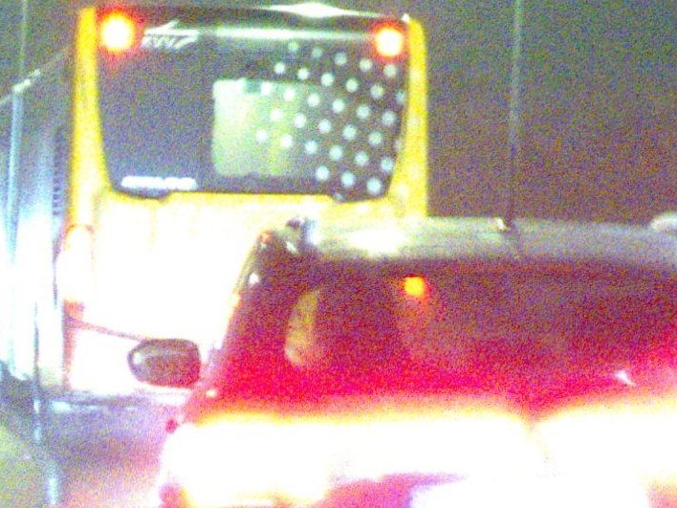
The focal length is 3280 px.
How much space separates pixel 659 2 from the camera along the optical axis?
22.9ft

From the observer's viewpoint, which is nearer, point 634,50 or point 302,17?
point 634,50

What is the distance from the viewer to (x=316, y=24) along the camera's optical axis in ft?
72.7

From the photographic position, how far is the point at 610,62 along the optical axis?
22.7 ft

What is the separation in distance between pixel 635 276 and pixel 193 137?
596 inches

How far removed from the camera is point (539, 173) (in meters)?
7.04

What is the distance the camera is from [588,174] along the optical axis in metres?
7.00

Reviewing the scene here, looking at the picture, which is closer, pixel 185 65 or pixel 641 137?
pixel 641 137

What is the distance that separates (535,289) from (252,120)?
15.0 metres

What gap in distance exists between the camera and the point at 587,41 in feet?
22.7

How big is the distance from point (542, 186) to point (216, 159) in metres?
15.0

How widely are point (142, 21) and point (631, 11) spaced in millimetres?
15403

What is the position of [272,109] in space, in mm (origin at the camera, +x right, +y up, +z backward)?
(-436, 964, -22083)

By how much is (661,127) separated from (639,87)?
0.54 feet

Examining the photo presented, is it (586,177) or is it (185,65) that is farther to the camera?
(185,65)

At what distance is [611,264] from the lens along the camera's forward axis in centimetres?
709

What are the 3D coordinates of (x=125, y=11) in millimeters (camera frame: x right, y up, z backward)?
(-1421, 1613, -22065)

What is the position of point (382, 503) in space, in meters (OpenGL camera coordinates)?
(0.09, -0.52, -6.90)

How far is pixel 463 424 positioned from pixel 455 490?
0.14 metres

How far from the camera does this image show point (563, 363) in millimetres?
6967

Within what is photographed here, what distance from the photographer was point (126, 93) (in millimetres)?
22001
